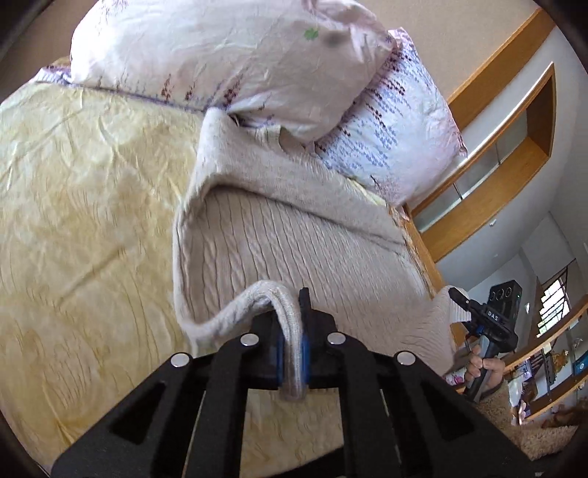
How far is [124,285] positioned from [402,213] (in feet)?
2.722

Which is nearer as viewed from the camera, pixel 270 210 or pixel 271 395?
pixel 271 395

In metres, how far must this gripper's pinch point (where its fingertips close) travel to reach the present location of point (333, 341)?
0.059

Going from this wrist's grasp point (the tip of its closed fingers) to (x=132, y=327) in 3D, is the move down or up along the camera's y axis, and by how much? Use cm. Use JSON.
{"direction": "down", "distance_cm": 1.8}

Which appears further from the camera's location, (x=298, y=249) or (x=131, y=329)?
(x=298, y=249)

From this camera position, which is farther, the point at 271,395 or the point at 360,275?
the point at 360,275

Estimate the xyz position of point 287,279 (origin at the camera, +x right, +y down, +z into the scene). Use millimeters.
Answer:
(-5, 36, 207)

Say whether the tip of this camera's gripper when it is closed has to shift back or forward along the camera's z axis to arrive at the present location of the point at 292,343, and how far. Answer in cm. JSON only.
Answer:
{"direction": "back", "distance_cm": 4.9}

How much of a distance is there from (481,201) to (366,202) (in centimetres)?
156.4

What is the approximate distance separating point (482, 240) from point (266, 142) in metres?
2.510

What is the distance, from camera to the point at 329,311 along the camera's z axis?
217 millimetres

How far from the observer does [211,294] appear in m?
0.150

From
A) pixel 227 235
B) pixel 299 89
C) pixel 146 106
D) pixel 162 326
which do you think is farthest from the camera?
pixel 299 89

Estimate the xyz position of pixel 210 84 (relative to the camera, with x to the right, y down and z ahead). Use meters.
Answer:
(-0.118, -0.225, 0.252)

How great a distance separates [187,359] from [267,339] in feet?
0.103

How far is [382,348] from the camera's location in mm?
230

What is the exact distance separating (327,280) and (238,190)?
141mm

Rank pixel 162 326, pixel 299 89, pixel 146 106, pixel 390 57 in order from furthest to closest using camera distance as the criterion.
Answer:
pixel 390 57 > pixel 299 89 > pixel 146 106 > pixel 162 326

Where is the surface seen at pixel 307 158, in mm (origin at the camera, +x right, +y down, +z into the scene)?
(31, -170, 445)

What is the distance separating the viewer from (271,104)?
0.315m

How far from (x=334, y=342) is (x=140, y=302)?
12.2cm

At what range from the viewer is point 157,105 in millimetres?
247

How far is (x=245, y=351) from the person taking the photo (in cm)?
7.1

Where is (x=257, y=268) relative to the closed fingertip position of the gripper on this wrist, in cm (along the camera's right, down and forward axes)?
(-3.1, -1.1, 6.5)

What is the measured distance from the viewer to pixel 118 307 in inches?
4.16

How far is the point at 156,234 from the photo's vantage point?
0.155m

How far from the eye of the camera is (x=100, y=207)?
0.128m
